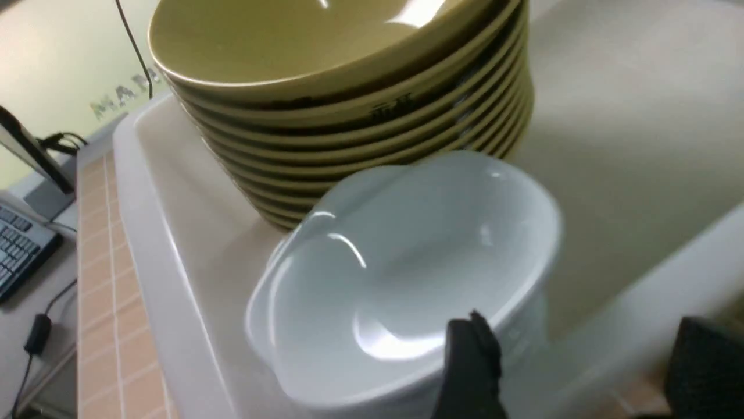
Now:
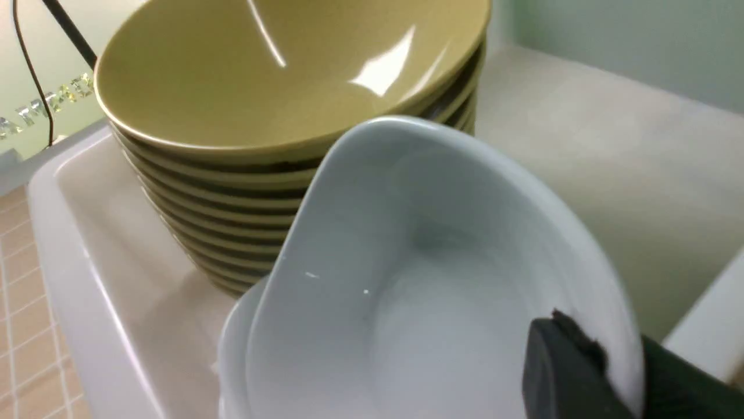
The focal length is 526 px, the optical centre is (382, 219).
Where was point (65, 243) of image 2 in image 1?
[139, 183]
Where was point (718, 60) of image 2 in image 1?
out of view
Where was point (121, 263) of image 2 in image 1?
[188, 202]
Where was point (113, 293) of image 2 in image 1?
[172, 226]
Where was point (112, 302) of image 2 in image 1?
[170, 233]
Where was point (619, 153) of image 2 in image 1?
[704, 91]
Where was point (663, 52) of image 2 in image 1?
out of view
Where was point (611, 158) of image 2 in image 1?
[694, 96]
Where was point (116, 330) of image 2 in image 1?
[171, 257]
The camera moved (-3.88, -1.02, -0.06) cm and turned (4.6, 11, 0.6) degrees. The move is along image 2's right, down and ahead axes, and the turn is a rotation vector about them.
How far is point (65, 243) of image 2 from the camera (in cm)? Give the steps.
Match in image 1: (139, 183)
Lens distortion: small
Without the rotation = (139, 183) rotated by (-4.6, -11, -0.6) degrees = (3, 227)
Shift in x = 3 - 65 = -62 px
Pixels from centre = 3 - 382 = -379 px
Depth = (focal length · move right - pixels from centre · move ahead) / shift = (526 · (-3.88) - (-379) · (-0.06)) / (-62) = (-2040.88 - 22.74) / (-62) = -2063.62 / (-62) = 33.3 cm
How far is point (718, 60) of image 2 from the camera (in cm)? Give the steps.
Match in image 1: out of view, so can't triangulate
Depth ≈ 43.7 cm
